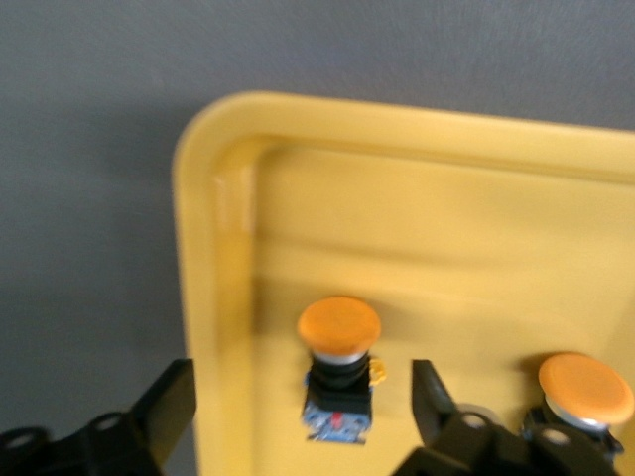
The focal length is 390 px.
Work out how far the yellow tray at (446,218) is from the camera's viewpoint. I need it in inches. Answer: 7.1 inches
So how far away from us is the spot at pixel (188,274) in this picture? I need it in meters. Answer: 0.173 meters
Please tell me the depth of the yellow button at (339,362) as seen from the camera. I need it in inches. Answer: 7.0 inches
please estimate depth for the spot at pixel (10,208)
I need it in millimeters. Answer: 206 millimeters
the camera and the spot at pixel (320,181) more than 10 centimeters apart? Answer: Yes
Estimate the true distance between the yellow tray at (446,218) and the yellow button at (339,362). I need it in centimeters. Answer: 8.4 centimeters
